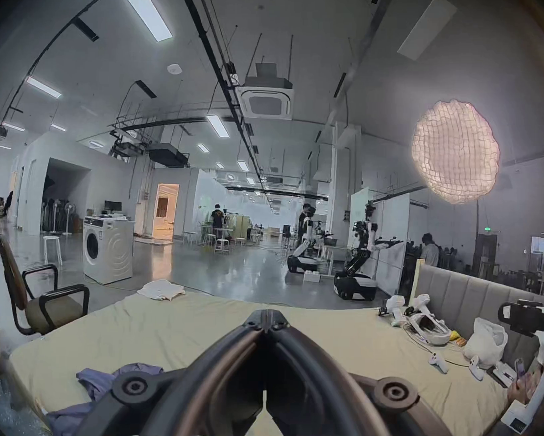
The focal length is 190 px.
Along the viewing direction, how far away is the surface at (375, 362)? approximately 0.55 m
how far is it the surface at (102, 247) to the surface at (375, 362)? approximately 2.75 m
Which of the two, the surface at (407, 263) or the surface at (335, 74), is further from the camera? the surface at (335, 74)
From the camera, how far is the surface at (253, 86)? approximately 2.75 m
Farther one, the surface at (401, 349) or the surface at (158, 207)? the surface at (158, 207)
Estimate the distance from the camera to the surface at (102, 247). approximately 1.67 m
